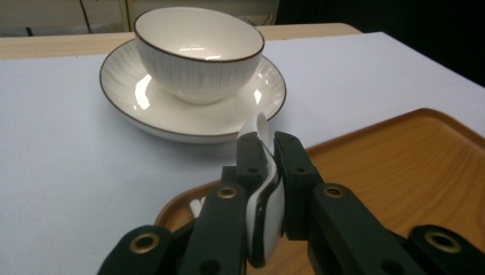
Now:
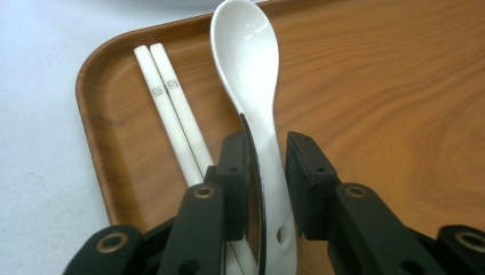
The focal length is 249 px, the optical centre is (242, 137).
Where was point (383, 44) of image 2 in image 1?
[366, 184]
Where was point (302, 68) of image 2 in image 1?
hidden
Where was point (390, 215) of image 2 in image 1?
on the gripper
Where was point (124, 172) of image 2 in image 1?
out of view
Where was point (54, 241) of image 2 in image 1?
out of view
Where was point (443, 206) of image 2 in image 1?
out of view
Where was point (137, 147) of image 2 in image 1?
out of view
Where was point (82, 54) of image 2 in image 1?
[144, 205]
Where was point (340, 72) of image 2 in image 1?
hidden
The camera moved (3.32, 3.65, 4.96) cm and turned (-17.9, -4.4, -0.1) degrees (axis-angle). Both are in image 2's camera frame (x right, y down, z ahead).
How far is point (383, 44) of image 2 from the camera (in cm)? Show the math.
Same point in image 1: (366, 184)
Lens distortion: small
With the camera's turn undone = (366, 184) rotated by (17.9, 4.4, 0.1) degrees = (390, 106)
Disparity in y = 106 - 44 = 62 px
Pixels from centre = 106 - 137 = -31 px
Depth = (focal length * move down - pixels from centre * move ahead) / disparity = (249 * 3.65 - (-31) * 4.96) / 62 = (908.85 - (-153.76)) / 62 = 1062.61 / 62 = 17.1 cm
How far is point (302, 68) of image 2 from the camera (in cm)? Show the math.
Same point in image 1: hidden, so can't triangulate
Depth: about 14.7 cm
